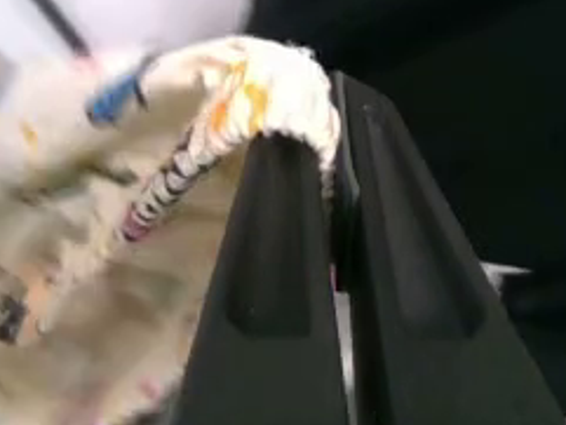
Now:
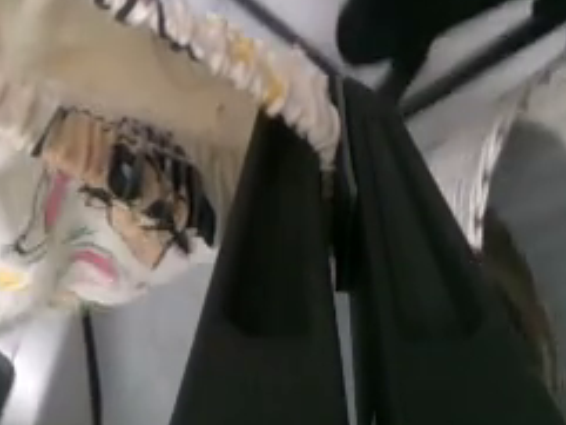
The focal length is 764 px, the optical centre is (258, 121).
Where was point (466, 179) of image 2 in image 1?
hidden
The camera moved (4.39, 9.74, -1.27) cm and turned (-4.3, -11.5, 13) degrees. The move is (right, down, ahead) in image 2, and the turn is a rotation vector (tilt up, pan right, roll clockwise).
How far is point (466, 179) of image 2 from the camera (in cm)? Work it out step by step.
Same point in image 1: hidden, so can't triangulate
Depth by eye ≈ 59.0 cm
